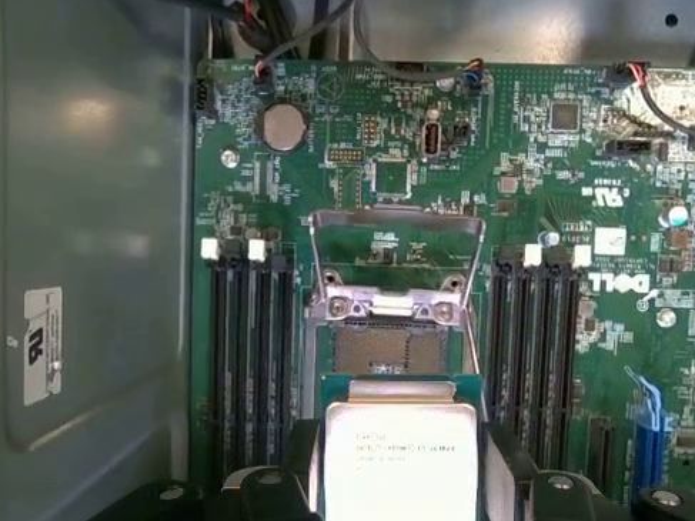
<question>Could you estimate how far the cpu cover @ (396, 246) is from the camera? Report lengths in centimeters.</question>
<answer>24.9 centimeters from the camera.</answer>
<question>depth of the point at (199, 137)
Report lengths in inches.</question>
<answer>10.0 inches, roughly.</answer>
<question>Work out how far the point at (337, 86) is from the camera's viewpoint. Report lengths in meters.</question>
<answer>I'd estimate 0.249 meters.</answer>
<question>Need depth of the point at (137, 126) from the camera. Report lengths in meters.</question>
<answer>Maybe 0.204 meters.</answer>
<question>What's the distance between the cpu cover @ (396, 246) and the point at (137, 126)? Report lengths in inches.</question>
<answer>Roughly 4.5 inches.</answer>
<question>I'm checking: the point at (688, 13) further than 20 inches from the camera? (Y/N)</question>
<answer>N</answer>
